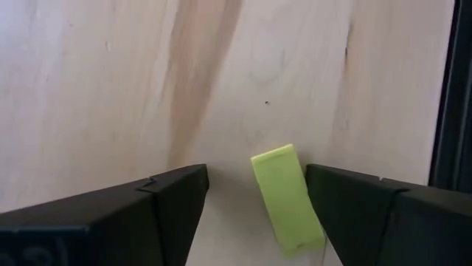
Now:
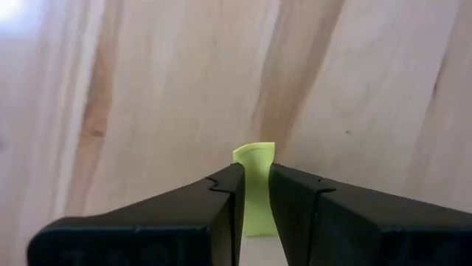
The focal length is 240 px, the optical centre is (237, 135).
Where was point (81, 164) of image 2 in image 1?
out of view
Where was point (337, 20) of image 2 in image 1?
out of view
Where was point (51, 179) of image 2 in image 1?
out of view
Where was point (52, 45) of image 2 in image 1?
out of view
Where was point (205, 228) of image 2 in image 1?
on the gripper
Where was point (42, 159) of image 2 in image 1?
out of view
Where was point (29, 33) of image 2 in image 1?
out of view
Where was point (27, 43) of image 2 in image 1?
out of view
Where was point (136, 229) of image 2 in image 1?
on the gripper
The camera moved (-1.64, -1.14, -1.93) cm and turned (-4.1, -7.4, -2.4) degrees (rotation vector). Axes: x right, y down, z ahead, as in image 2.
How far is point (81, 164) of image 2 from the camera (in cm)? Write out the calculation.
Match in image 1: out of view, so can't triangulate
Depth by eye: about 14.1 cm
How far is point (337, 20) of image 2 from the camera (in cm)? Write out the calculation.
Match in image 1: out of view, so can't triangulate
Depth by eye: about 12.1 cm
